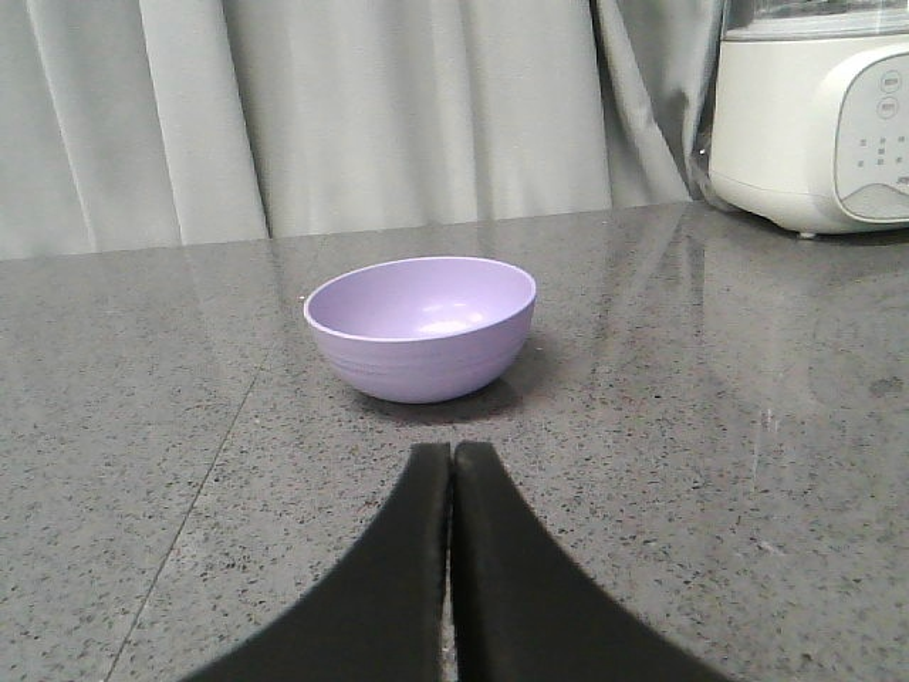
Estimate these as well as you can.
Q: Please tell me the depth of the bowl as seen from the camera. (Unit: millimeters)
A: 459 millimetres.
